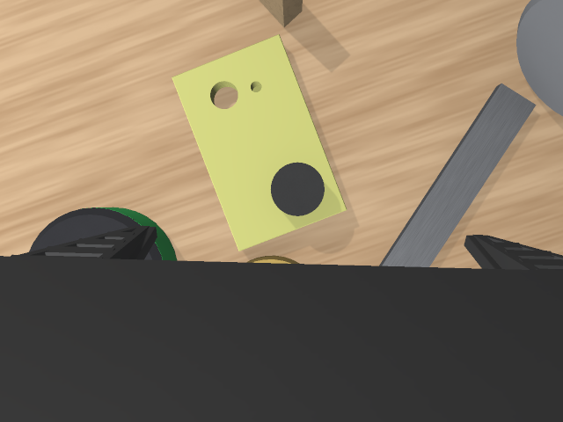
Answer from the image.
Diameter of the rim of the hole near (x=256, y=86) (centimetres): 0.7 centimetres
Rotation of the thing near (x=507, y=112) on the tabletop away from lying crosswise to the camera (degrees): 57 degrees
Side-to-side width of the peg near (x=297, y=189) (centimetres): 3.2 centimetres
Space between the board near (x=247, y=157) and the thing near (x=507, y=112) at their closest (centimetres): 3.9 centimetres
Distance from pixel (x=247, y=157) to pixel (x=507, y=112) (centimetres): 16.6 centimetres
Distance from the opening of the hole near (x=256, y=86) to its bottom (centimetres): 1.1 centimetres
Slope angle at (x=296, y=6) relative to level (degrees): 90 degrees
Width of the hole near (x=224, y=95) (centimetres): 1.8 centimetres
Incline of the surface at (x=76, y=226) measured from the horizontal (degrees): 0 degrees
